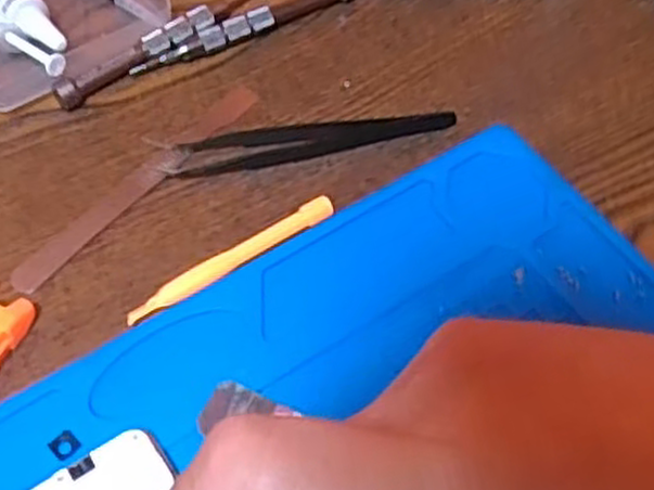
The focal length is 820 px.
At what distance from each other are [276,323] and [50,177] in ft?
0.354

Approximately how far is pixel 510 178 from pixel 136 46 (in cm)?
16.0

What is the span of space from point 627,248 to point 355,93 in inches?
4.75

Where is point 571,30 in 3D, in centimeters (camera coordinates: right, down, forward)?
(10.5, -9.2, 35.9)

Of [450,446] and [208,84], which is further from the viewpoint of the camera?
[208,84]

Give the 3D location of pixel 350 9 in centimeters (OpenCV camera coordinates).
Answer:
(1.0, -10.4, 36.3)

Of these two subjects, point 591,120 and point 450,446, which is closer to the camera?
point 450,446

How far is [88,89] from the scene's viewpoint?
327 mm

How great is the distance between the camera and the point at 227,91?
0.336 meters

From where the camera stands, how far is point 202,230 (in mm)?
300

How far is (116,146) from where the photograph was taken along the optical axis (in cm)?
31.9

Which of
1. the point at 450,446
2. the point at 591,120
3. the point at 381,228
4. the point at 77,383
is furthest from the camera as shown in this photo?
the point at 591,120

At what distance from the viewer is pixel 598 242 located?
0.299 m

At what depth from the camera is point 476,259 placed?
0.295 meters

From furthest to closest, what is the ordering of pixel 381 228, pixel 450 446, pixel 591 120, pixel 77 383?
pixel 591 120 → pixel 381 228 → pixel 77 383 → pixel 450 446

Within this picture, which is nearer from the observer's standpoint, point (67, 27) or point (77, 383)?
point (77, 383)

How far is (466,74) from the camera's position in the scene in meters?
0.344

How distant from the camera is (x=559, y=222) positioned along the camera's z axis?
303mm

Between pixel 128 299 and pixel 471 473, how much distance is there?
18.4cm

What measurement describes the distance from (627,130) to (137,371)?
0.211 meters

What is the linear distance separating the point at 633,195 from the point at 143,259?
184mm

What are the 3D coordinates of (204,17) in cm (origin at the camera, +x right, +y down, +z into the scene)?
(-5.2, -9.6, 34.5)

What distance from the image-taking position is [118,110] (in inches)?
12.94
